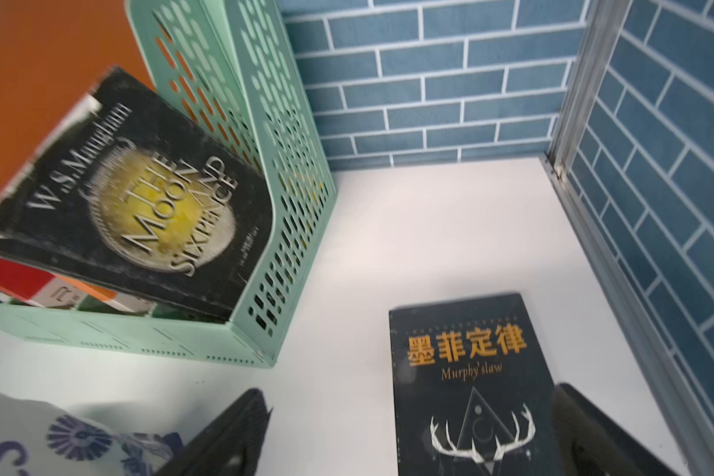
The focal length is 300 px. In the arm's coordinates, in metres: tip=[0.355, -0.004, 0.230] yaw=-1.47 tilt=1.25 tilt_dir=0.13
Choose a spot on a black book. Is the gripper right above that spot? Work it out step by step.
Black book: at (467, 389)
Going straight down, the gripper lands: below the image
Error right in the image ≈ 0.046 m
Error up in the image ≈ 0.069 m
Image right, in the arm's axes = (cos(yaw), sin(yaw)) = (cos(-1.47), sin(-1.47)) = (0.101, -0.995)
Image up, in the arm's axes = (-sin(yaw), cos(yaw)) = (0.995, 0.101)
Move = error right × image right + error up × image up = 0.046 × (0.101, -0.995) + 0.069 × (0.995, 0.101) = (0.073, -0.039) m
Target = tip + move = (0.355, -0.004) + (0.073, -0.039) = (0.428, -0.043) m
Distance to move = √(0.073² + (-0.039)²) = 0.083 m
Lined up (within 0.02 m)? 0.083 ≥ 0.02, so no
